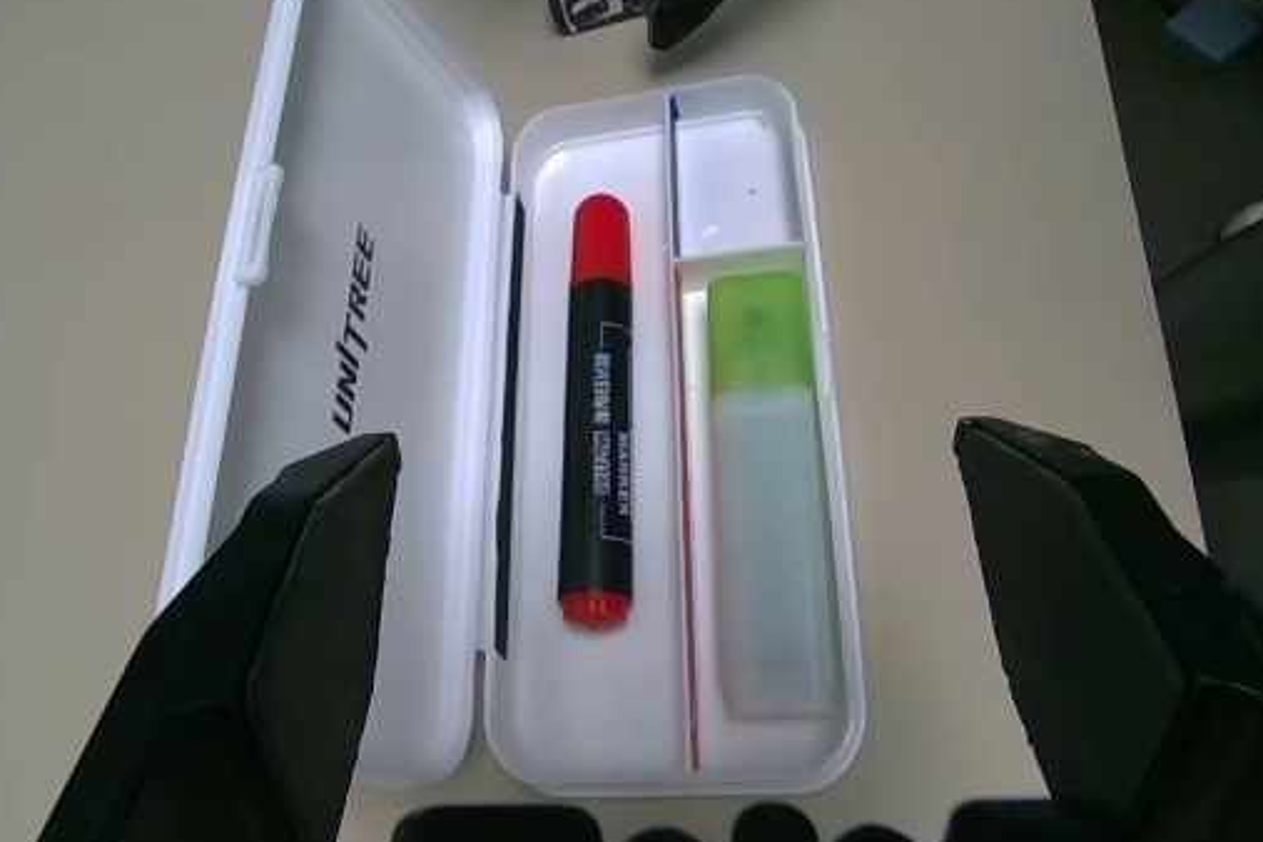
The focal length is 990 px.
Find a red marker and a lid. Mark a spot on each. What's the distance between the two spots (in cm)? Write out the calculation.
Red marker: at (594, 521), depth ≈ 24.4 cm
Lid: at (761, 347), depth ≈ 25.3 cm
Gap across the image ≈ 6.1 cm
Depth gap = 25.3 - 24.4 = 0.9 cm
Distance = √(gap across the image² + depth gap²) = √(6.1² + 0.9²) = 6.2 cm
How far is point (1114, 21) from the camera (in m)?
1.138
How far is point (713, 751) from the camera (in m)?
0.224
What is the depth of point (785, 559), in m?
0.236
